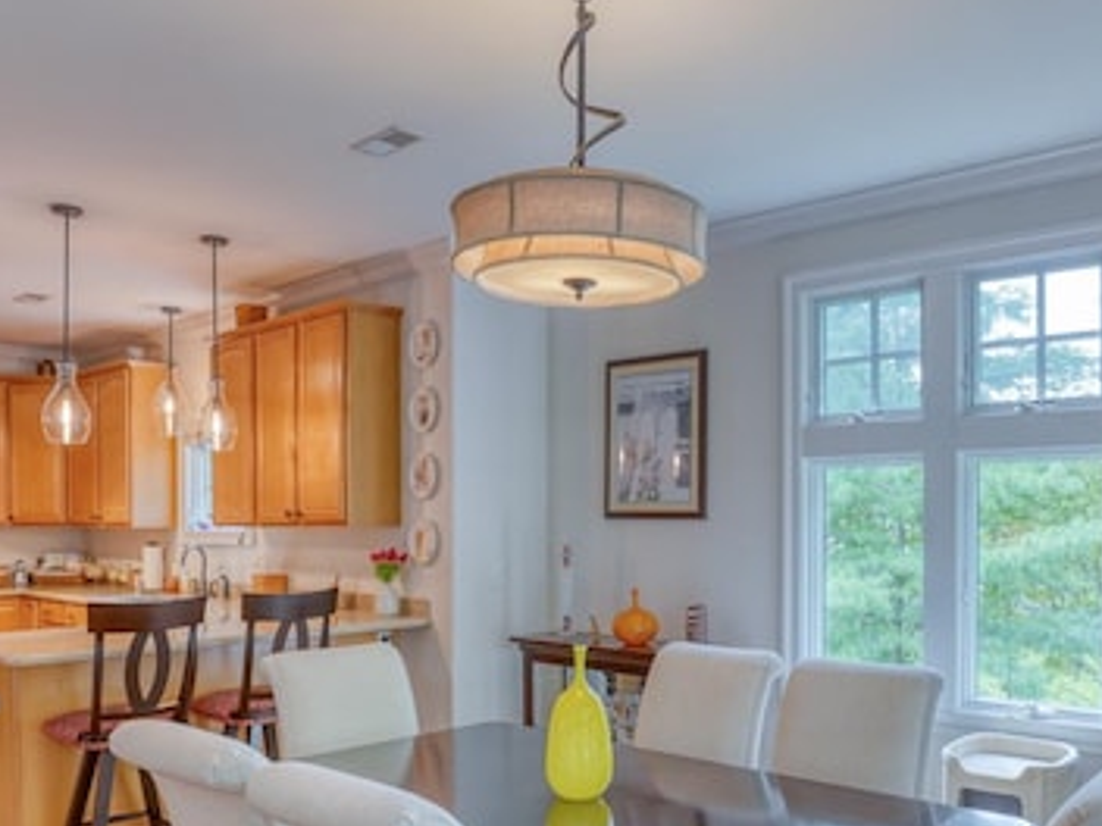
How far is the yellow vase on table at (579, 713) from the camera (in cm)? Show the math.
Opposite edges: (579, 643), (579, 802)
Real span ≈ 35.8 cm
Span in pixels = 802 - 643 = 159 px
Focal length ≈ 1010 px
Distance from the camera = focal length × real span / span in pixels = 1010 × 35.8 / 159 = 227.4 cm
